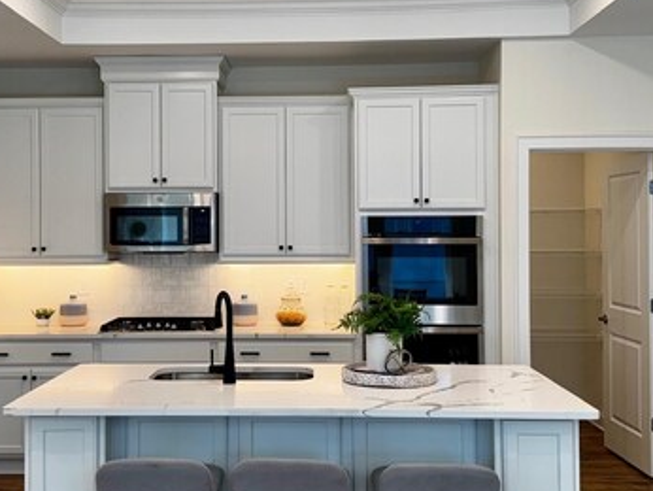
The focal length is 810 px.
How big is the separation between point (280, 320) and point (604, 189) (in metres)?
2.43

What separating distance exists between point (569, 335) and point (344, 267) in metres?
2.18

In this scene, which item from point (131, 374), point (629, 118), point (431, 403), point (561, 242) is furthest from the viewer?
point (561, 242)

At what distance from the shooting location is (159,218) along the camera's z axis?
5.19 metres

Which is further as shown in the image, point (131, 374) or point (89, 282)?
point (89, 282)

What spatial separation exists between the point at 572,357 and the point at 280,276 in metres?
2.60

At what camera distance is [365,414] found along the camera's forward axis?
2.79 metres

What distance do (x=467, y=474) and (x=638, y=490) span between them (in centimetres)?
256

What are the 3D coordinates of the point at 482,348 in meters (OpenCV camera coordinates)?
(0.93, 0.62, 4.94)

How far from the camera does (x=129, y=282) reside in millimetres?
5608

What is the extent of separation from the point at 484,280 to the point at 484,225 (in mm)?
334

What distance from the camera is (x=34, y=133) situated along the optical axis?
5231 mm

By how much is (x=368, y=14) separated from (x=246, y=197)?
1423 mm

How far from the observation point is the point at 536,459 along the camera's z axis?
302 centimetres

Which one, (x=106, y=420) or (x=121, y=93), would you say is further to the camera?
(x=121, y=93)

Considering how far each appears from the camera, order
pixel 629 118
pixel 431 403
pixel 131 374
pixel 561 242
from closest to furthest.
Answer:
pixel 431 403, pixel 131 374, pixel 629 118, pixel 561 242

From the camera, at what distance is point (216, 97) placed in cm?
519

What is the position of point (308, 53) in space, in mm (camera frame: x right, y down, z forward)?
(-118, -1231, 5129)

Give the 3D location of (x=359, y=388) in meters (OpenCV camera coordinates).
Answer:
(0.12, 0.55, 3.16)

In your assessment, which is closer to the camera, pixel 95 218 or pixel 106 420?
pixel 106 420

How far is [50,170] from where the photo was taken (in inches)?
207

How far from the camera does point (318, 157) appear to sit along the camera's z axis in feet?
17.4

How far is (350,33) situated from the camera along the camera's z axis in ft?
15.6
